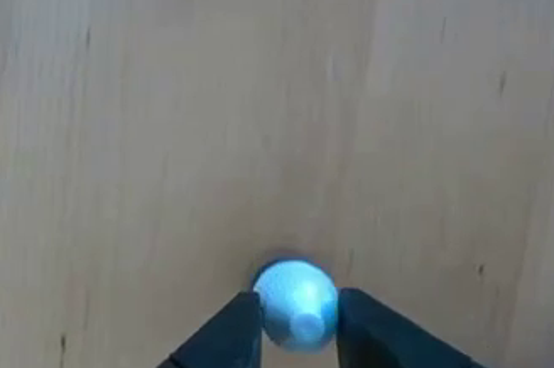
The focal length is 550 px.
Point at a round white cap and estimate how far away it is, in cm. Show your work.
Position in the image: (296, 303)
Edge pixels: (294, 260), (294, 350)
Span in pixels = 350 - 260 = 90 px
Physical span ≈ 1.7 cm
Distance from the camera = focal length · physical span / span in pixels = 550 · 1.7 / 90 = 10.4 cm
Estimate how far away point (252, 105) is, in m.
0.139
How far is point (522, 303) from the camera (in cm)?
13.6
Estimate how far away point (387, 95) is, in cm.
13.6
